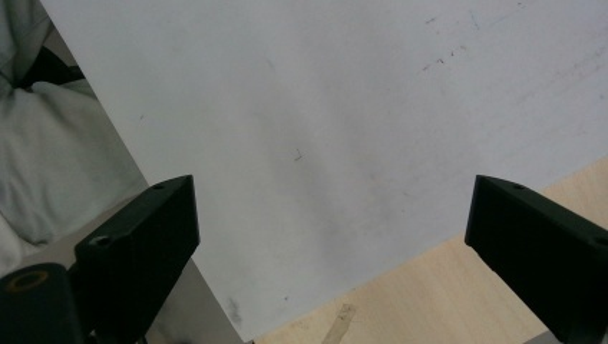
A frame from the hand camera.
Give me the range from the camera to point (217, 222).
8.7 inches.
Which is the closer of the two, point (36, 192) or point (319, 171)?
Point (319, 171).
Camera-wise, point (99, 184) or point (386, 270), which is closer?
Point (386, 270).
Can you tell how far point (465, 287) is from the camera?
9.9 inches.
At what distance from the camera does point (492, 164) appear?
8.8 inches.
